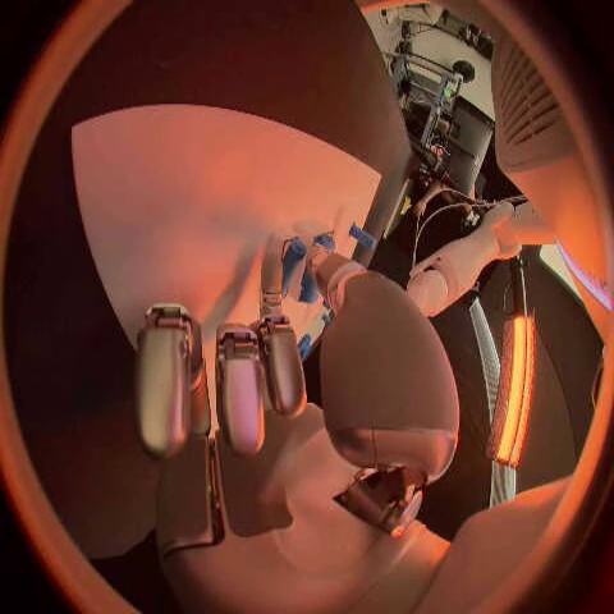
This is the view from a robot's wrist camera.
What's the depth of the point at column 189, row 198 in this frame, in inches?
Maybe 2.7 inches.
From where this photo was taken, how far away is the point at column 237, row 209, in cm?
Maybe 9.6 centimeters.
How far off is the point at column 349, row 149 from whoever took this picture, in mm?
I'd estimate 160 millimeters.
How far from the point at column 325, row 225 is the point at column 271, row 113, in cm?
About 13.2 centimeters apart.
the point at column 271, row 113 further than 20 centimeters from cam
no
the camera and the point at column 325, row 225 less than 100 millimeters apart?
no
